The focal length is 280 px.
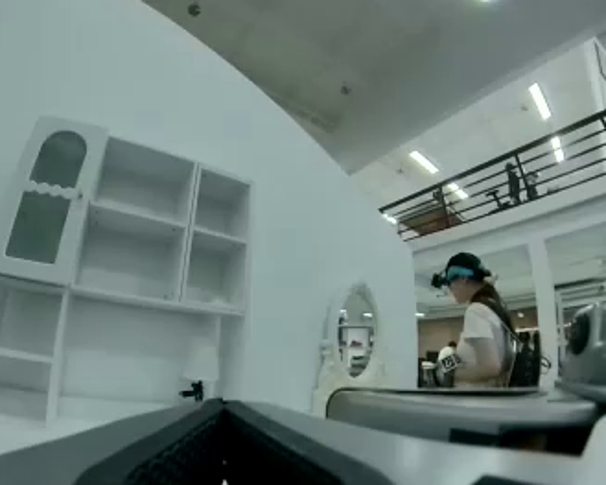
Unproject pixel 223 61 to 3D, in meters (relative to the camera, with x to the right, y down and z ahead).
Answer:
(-0.514, -1.357, 1.823)

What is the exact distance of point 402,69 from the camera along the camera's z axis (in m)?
4.403

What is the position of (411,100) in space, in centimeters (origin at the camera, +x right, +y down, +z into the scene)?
(183.1, -225.9, 437.1)

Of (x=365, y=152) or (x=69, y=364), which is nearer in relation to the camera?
(x=69, y=364)

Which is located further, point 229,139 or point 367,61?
point 367,61

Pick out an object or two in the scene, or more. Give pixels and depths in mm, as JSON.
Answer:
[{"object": "shut arched cabinet door", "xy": [52, 198], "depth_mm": 691}]

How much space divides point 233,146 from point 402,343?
1.945 m

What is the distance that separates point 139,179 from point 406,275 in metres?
2.229

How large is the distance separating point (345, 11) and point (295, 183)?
3.320m

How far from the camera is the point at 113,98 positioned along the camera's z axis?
1.172 metres

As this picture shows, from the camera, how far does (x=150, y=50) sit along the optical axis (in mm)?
1422

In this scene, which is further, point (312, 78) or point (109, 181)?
point (312, 78)

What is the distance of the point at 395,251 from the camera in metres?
2.475

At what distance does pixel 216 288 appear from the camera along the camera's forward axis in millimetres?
1251

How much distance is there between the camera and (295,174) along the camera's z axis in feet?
6.166

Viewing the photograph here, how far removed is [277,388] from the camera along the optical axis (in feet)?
4.408

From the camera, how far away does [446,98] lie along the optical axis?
4.040 meters

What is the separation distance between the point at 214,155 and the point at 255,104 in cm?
63.8
